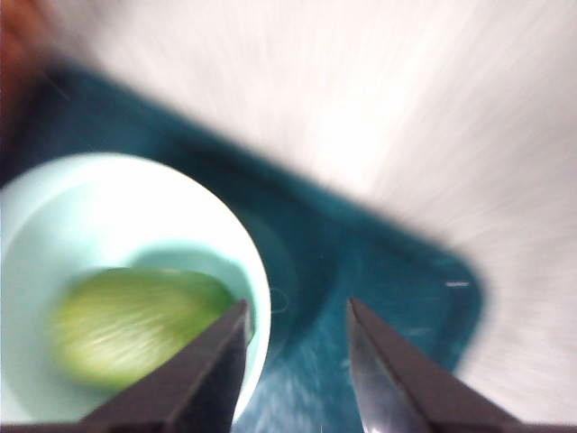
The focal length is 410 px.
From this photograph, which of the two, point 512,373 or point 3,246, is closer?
point 3,246

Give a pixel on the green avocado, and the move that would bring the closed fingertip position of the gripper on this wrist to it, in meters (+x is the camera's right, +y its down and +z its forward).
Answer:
[126, 325], offset (-0.067, 0.014, 0.037)

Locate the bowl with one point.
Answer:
(54, 225)

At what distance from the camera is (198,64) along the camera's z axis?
21.8cm

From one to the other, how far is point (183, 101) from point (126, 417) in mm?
179

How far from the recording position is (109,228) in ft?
0.657

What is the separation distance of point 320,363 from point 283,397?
0.080 feet

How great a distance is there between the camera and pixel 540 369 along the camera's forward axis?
197mm

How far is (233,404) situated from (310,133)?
0.143 meters

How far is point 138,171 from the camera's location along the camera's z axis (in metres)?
0.179

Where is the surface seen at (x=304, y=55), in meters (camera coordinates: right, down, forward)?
(0.005, -0.084, 0.214)

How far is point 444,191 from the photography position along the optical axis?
20.5 centimetres

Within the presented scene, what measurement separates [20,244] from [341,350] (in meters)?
0.155

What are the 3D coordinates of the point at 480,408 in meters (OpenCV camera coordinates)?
(0.031, 0.033, 0.069)

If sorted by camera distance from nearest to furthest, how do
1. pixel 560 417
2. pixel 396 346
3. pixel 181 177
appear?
pixel 396 346 < pixel 181 177 < pixel 560 417

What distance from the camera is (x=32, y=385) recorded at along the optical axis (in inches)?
6.89

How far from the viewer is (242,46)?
217 millimetres

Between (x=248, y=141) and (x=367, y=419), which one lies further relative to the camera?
(x=248, y=141)

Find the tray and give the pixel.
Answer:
[379, 307]

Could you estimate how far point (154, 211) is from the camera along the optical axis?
197 mm
